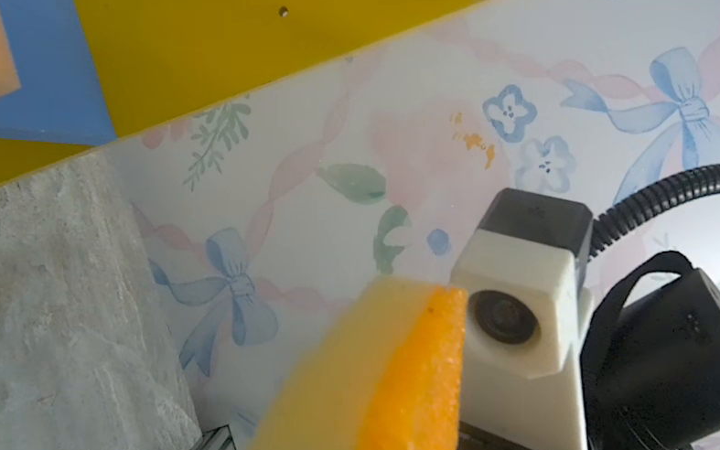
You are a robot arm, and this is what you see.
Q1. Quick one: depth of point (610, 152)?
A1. About 72.3 cm.

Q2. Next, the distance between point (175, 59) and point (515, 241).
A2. About 28.8 cm.

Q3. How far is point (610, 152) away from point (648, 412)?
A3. About 53.3 cm.

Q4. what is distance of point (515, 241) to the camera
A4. About 17.3 cm.

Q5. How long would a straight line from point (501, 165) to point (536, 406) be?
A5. About 56.3 cm.

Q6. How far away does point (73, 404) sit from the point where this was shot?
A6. About 51.0 cm.

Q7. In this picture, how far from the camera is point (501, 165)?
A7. About 73.9 cm.

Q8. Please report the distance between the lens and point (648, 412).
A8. About 24.6 cm.

